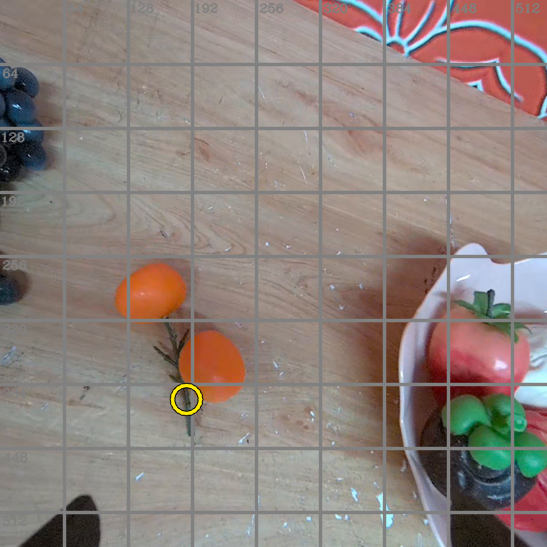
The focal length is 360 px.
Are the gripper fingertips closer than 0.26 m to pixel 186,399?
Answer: Yep
